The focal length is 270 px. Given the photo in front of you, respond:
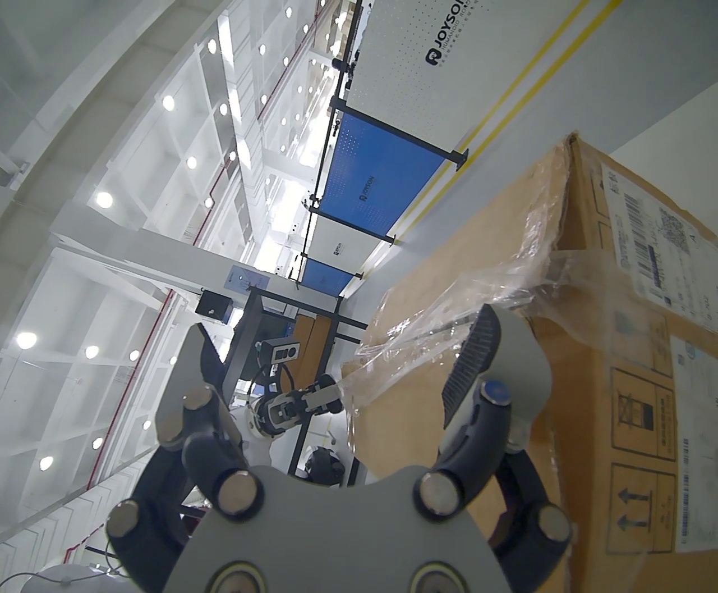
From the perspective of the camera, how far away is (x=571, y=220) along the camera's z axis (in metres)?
0.12

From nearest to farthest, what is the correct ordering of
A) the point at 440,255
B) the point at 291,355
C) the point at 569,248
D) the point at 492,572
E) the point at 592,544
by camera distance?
the point at 492,572, the point at 592,544, the point at 569,248, the point at 440,255, the point at 291,355

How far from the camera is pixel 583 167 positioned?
0.12 meters

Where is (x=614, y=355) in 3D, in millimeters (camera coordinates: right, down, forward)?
(106, 22, 97)

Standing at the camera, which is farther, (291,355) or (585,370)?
(291,355)

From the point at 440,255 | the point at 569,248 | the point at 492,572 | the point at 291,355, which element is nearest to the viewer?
the point at 492,572

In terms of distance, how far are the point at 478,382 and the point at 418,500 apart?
0.113 feet

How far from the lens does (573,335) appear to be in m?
0.10

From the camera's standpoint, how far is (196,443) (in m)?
0.07

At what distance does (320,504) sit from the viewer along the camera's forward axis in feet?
0.18

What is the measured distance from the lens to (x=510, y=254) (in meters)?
0.15

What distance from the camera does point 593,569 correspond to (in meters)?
0.08

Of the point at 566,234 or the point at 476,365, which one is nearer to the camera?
the point at 476,365

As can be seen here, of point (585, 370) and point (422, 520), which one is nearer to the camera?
point (422, 520)

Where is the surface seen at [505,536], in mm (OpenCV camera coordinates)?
(42, 62, 66)

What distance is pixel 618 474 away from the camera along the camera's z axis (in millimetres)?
86

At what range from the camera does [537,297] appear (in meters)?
0.11

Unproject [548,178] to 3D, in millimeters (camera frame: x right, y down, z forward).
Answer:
(114, -66, 140)

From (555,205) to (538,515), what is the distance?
0.425 feet

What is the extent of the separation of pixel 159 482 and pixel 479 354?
0.320ft

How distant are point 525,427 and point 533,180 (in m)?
0.15

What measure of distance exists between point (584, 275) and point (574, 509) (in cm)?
8.6
